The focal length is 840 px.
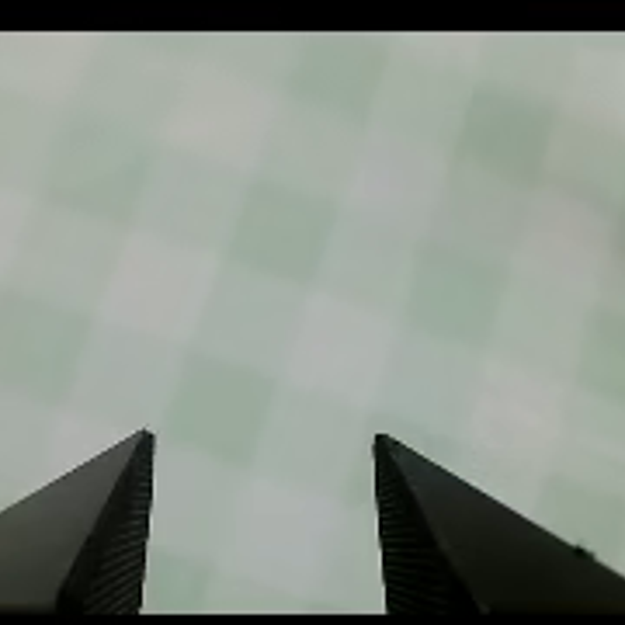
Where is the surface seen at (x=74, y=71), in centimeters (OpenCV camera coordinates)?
(-9.7, -9.9, 33.9)

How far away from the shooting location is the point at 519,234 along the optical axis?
0.356 m

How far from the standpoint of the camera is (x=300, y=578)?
322 millimetres

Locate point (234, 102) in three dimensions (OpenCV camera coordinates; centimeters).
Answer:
(-3.2, -8.7, 34.7)

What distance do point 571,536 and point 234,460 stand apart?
14.1 centimetres

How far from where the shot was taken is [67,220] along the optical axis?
0.329 meters

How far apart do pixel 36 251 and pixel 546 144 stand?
218mm

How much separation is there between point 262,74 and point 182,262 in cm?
8.7

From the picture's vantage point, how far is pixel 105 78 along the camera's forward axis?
34.1cm

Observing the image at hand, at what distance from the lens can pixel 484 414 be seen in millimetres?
345

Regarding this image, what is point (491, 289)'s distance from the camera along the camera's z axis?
1.152 feet

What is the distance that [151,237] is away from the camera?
1.092 feet

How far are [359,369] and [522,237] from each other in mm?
90

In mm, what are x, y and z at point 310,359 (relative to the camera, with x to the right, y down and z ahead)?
(-1, 19, 336)

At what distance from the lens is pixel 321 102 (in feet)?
1.159

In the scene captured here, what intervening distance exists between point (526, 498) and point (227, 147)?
18.8 cm

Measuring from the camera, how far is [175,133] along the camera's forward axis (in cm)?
34.1

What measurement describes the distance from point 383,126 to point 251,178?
6.1cm
